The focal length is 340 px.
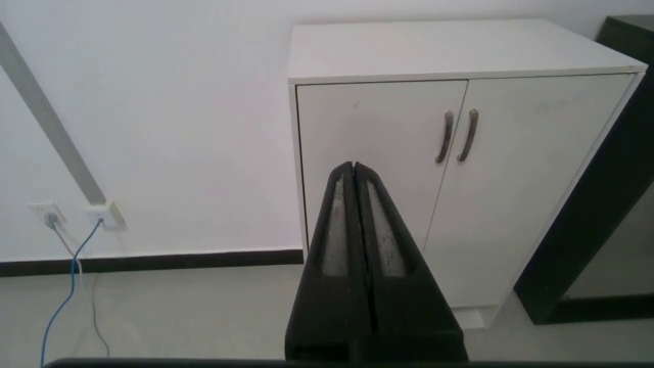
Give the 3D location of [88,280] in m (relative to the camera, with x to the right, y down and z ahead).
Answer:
(-0.772, 0.301, 1.090)

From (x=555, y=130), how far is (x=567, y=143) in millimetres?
42

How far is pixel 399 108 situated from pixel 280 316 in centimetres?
75.7

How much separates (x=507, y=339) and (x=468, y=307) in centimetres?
14.7

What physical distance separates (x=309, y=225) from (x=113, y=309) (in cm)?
80.3

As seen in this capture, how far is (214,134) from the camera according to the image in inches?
32.04

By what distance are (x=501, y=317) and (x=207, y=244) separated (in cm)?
92.1

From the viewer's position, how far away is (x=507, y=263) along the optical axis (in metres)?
0.762

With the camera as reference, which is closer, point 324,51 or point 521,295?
point 324,51

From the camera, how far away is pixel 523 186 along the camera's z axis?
0.610 m

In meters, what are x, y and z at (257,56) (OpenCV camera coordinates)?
(-0.145, -0.274, 0.706)

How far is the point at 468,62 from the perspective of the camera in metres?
0.489

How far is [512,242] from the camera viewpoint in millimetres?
715

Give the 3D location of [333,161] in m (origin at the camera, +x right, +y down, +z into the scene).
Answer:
(0.012, -0.043, 0.539)

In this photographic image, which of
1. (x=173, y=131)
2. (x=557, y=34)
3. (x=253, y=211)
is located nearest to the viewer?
(x=557, y=34)

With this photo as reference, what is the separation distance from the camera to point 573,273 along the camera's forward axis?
79.9 centimetres

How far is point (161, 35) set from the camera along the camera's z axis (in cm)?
66.8

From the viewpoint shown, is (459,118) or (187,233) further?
(187,233)

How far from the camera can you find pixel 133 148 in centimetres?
82.6

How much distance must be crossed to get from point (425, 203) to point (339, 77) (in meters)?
0.299

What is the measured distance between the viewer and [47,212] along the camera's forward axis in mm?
937

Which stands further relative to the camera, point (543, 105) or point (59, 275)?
point (59, 275)

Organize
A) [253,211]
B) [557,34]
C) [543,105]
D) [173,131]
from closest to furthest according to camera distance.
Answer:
[543,105] → [557,34] → [173,131] → [253,211]
